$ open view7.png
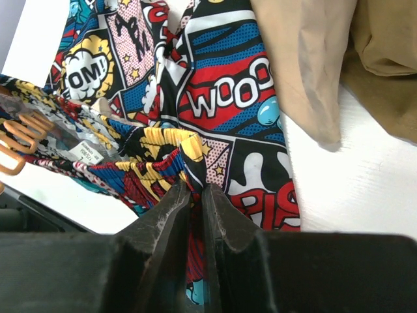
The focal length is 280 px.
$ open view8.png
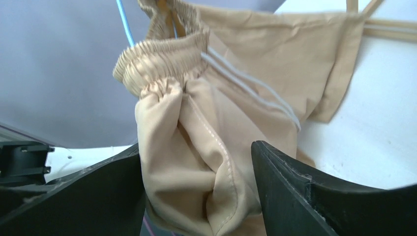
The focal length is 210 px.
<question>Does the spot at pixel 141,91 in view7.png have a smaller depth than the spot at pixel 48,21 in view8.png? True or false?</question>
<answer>True</answer>
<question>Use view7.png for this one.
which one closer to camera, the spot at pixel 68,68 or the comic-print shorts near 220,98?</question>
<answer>The comic-print shorts near 220,98</answer>
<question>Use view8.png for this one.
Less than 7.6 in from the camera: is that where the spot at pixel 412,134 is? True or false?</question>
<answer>False</answer>
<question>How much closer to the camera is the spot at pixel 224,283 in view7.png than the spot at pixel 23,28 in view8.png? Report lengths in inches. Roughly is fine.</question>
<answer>16 in</answer>
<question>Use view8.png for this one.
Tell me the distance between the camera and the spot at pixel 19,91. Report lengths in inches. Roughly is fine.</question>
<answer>20 in</answer>
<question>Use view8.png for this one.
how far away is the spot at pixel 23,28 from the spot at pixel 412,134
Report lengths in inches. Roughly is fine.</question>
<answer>32 in</answer>
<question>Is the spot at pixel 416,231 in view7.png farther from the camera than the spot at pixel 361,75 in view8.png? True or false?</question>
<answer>False</answer>
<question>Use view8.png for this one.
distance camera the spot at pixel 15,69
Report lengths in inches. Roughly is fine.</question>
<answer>19 in</answer>
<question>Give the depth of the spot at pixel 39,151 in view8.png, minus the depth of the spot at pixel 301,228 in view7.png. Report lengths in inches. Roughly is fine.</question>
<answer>3 in</answer>
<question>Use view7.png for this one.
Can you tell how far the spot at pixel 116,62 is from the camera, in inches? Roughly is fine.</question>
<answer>17 in</answer>
